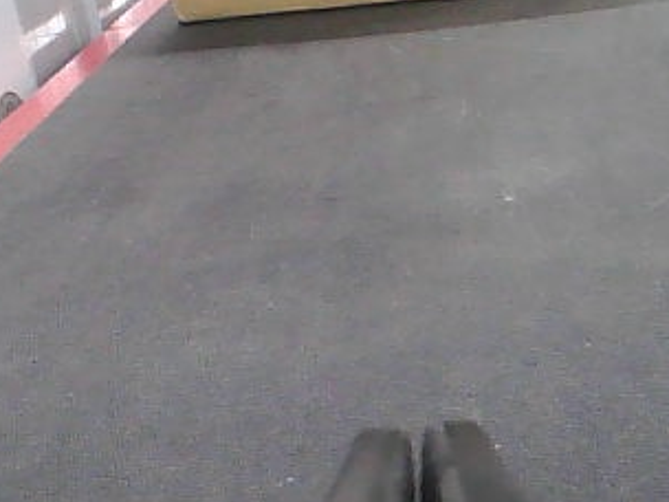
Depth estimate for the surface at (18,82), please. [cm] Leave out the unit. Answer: 104.2
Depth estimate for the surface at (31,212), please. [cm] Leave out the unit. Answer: 72.8
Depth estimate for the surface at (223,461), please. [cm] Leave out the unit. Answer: 44.1
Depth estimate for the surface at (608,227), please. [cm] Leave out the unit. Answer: 57.3
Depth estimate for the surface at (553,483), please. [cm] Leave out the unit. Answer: 39.4
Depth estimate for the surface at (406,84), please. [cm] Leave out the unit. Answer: 87.3
